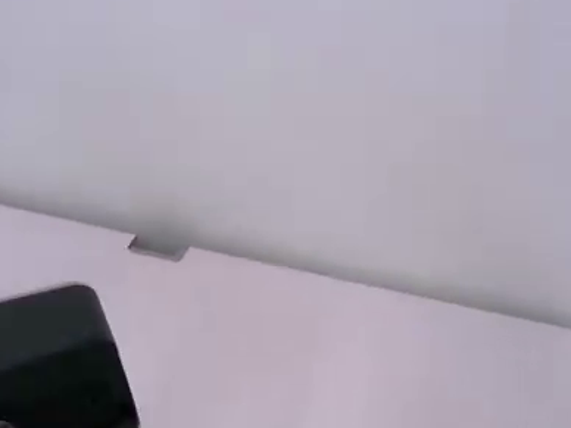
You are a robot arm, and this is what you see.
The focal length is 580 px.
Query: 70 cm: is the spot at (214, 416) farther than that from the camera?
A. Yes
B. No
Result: B.
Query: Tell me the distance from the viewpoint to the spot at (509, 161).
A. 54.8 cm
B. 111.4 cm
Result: A.
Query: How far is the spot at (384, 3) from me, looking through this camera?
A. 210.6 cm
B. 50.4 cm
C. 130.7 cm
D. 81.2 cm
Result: B.
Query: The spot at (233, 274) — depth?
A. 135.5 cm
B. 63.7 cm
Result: B.
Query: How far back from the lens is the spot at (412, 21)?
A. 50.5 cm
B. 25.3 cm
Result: A.
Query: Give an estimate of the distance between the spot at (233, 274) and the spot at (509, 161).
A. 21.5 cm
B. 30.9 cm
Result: B.
